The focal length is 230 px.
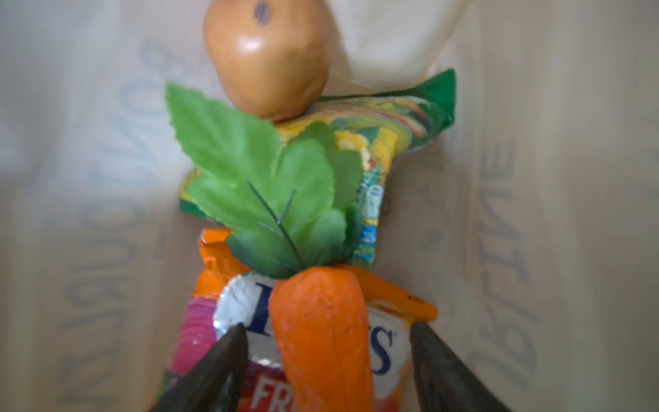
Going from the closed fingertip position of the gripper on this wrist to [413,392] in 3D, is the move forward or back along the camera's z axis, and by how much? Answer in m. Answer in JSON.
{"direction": "forward", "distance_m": 0.020}

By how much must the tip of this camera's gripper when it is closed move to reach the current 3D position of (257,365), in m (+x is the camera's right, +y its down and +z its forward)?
(-0.029, 0.012, 0.000)

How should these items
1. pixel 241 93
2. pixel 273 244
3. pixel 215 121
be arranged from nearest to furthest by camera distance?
pixel 215 121
pixel 273 244
pixel 241 93

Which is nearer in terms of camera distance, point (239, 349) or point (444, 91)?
point (239, 349)

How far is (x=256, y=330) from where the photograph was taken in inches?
3.91

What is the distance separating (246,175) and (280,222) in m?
0.018

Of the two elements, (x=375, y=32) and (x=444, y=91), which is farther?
(x=444, y=91)

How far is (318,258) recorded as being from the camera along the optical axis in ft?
0.268

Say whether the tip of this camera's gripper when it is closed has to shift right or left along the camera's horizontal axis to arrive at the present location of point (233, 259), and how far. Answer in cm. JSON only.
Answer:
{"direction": "left", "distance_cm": 4.5}

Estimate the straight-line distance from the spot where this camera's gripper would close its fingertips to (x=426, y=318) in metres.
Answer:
0.065

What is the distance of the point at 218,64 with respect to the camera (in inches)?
3.79

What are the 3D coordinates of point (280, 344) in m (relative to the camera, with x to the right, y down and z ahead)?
(-0.017, 0.045, 0.079)

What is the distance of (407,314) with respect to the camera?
5.00 inches

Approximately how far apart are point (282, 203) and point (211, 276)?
6.2cm

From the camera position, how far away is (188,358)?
0.096 metres

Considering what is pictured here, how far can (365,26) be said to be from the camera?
0.106 meters

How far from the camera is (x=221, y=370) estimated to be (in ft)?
0.241

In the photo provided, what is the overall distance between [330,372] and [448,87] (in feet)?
0.483

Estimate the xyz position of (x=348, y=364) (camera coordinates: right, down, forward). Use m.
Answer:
(0.006, 0.048, 0.074)

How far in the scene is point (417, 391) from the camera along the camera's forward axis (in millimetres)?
87

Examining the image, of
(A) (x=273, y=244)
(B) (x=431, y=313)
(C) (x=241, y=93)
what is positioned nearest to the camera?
(A) (x=273, y=244)

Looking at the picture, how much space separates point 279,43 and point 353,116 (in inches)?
1.62

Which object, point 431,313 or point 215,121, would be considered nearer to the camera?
point 215,121

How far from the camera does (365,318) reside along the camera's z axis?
0.261ft

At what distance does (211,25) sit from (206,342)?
0.121 m

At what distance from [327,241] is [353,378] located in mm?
42

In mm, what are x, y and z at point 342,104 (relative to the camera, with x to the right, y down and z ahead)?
(7, -49, 120)
